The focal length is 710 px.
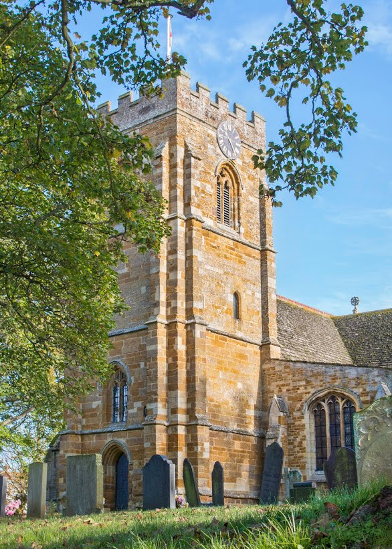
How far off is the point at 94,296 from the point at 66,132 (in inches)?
203

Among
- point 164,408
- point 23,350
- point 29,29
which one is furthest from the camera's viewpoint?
point 164,408

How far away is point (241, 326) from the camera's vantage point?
25.5 m

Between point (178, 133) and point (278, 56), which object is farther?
point (178, 133)

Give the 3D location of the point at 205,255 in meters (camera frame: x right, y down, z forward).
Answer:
(0.31, -0.65, 24.60)

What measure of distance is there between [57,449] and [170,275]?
7915 mm

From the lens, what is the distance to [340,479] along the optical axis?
12932 mm

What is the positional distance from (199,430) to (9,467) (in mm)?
18199

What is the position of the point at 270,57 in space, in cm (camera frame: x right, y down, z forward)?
(105, -306, 996)

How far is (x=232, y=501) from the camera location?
2299 centimetres

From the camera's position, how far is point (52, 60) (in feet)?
39.7

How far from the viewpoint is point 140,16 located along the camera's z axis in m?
9.66

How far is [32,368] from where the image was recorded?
1456cm

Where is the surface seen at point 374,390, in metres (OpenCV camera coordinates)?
(5.79, 3.75, 23.04)

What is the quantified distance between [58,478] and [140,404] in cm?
449

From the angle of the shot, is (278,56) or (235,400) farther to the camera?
(235,400)

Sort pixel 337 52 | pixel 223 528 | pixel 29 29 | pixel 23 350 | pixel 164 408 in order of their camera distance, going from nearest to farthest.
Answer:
1. pixel 223 528
2. pixel 337 52
3. pixel 29 29
4. pixel 23 350
5. pixel 164 408

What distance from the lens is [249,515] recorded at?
24.8ft

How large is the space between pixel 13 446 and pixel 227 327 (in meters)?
14.0

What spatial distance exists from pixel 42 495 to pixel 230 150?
50.7 feet

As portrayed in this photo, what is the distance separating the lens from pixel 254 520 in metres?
6.81

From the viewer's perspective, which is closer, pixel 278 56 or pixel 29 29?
pixel 278 56

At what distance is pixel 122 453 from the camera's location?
932 inches
